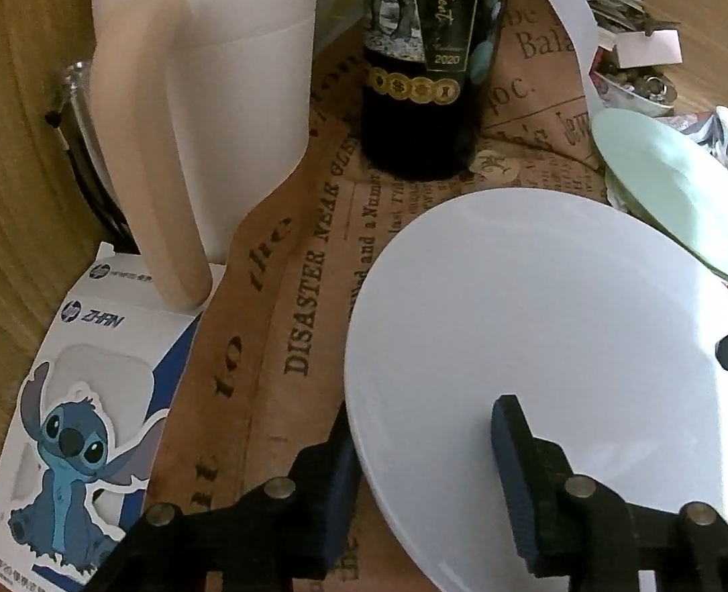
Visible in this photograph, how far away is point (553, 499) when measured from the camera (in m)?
0.069

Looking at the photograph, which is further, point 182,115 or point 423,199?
point 423,199

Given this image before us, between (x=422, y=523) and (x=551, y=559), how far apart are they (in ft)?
0.121

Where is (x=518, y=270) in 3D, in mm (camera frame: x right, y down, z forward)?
(63, -11, 161)

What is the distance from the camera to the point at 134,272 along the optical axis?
0.146 meters

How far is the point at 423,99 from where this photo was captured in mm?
185

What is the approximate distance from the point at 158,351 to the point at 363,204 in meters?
0.133

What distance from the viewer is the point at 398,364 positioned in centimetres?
12.2

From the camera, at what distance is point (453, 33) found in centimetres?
15.5

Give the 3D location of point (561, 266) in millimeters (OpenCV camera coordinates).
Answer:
(86, -14, 166)

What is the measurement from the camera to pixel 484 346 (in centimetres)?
14.0

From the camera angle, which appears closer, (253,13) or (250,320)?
(253,13)

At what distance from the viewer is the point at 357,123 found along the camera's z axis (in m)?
0.233

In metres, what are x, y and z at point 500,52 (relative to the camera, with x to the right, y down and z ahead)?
(0.077, -0.149, 0.209)

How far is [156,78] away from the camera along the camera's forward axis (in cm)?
7.4

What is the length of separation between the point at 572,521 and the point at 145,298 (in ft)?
0.478

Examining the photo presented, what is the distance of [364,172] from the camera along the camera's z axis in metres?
0.231

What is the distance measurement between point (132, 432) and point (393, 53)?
0.611ft

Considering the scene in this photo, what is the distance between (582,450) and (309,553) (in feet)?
0.333

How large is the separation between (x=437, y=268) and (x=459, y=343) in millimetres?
29

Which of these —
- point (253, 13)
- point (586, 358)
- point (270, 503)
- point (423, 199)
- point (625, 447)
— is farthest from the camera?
point (423, 199)

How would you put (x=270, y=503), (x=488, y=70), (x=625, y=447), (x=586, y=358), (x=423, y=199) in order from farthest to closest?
1. (x=423, y=199)
2. (x=488, y=70)
3. (x=586, y=358)
4. (x=625, y=447)
5. (x=270, y=503)

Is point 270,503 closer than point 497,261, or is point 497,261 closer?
point 270,503
